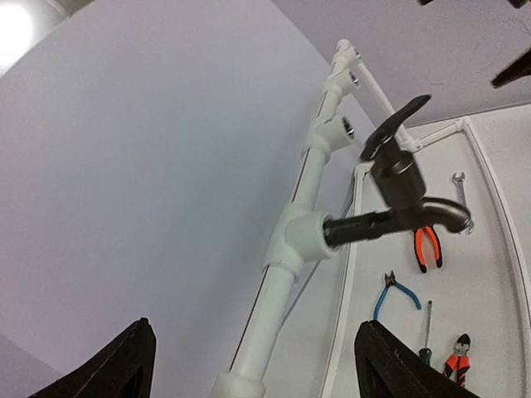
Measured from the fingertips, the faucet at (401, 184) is 11.6 cm away.
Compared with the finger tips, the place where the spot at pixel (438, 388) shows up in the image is lower.
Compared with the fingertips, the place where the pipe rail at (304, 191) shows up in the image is higher.
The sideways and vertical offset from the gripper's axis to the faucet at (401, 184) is 8.3 cm right and 2.9 cm up.
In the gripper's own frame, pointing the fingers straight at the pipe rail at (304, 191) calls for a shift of 4.3 cm right and 2.2 cm down.
